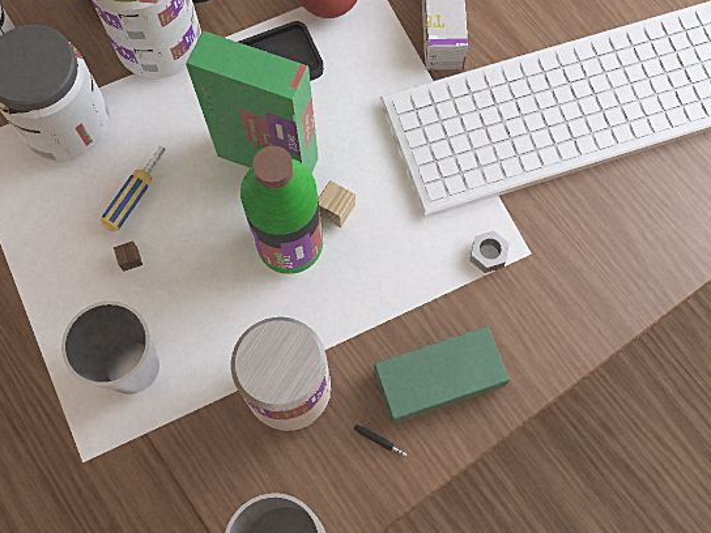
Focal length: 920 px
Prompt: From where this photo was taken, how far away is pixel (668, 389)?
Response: 149.8 cm.

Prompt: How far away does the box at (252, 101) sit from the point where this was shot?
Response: 74.5 cm.

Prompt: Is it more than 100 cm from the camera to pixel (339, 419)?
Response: Nope.

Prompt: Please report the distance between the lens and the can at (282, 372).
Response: 70.9 cm.

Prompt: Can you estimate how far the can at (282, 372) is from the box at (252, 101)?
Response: 22.0 cm.

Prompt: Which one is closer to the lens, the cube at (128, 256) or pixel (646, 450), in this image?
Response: The cube at (128, 256).

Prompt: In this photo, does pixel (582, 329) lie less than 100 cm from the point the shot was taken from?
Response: Yep.

